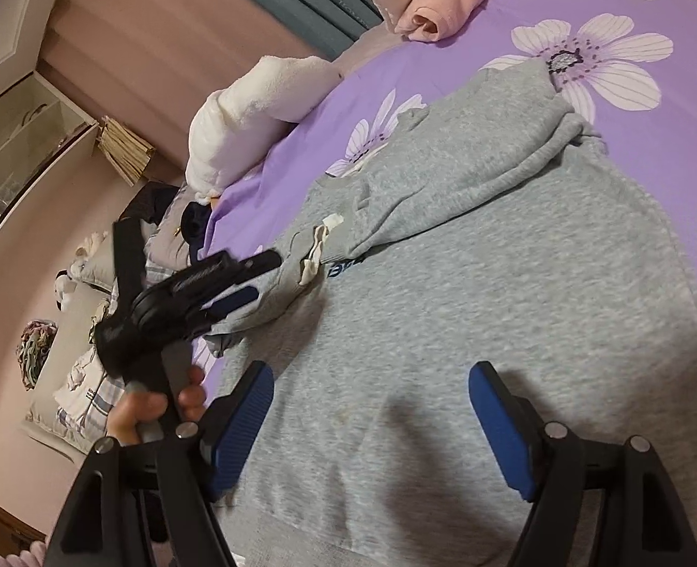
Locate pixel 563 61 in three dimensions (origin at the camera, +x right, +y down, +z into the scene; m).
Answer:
(0.196, -0.210, 0.188)

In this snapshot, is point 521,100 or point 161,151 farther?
point 161,151

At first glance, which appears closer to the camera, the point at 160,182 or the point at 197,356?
the point at 197,356

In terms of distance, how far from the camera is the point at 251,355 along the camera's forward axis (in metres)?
0.33

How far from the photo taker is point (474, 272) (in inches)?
6.36

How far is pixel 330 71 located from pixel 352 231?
18.16 inches

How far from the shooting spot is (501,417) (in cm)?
7.9

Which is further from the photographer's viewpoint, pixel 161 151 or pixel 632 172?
pixel 161 151

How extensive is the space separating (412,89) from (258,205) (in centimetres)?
42.9

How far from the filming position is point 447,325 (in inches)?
6.28

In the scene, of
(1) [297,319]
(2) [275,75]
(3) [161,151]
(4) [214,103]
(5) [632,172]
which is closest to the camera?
(5) [632,172]

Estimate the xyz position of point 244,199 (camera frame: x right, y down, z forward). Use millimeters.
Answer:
(-250, -198, 708)

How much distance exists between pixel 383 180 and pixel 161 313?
24.5 centimetres

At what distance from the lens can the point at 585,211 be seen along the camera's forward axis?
119 mm

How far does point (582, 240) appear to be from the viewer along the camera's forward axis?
11.5cm

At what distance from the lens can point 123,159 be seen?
55.24 inches

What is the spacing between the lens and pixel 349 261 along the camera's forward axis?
11.21 inches

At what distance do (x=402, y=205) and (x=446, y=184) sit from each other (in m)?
0.05

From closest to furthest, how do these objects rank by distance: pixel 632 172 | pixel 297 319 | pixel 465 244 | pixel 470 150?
pixel 632 172
pixel 465 244
pixel 470 150
pixel 297 319

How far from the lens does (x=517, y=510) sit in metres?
0.08

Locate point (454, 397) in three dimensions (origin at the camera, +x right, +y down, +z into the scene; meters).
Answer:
(0.048, 0.052, 0.133)

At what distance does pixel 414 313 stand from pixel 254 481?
163mm

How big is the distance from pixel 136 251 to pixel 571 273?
0.958 ft
